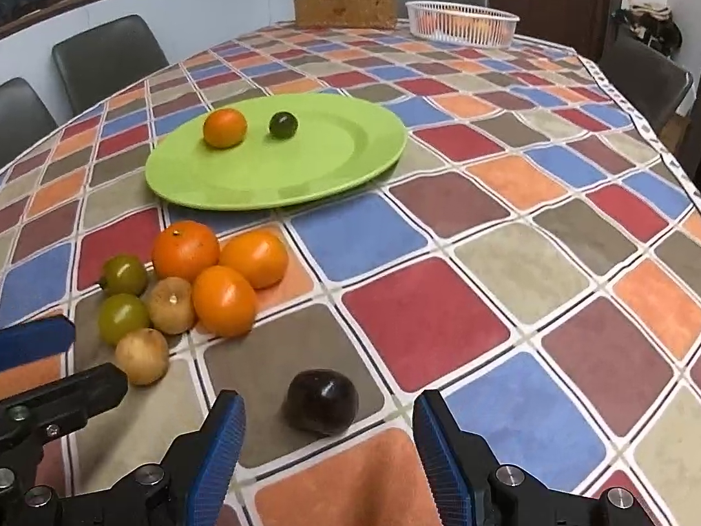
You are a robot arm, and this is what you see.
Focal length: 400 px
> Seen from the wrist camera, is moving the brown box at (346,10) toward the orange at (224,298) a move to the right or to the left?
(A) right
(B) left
(B)
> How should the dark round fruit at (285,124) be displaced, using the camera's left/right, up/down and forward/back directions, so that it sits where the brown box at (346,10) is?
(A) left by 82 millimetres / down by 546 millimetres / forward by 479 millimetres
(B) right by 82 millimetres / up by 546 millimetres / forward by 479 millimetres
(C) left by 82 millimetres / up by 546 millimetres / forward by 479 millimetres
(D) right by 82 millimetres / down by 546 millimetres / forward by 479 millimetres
(B)
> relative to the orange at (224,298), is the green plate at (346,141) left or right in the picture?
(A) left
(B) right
(B)
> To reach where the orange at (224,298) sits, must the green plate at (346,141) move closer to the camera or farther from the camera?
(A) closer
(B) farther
(A)
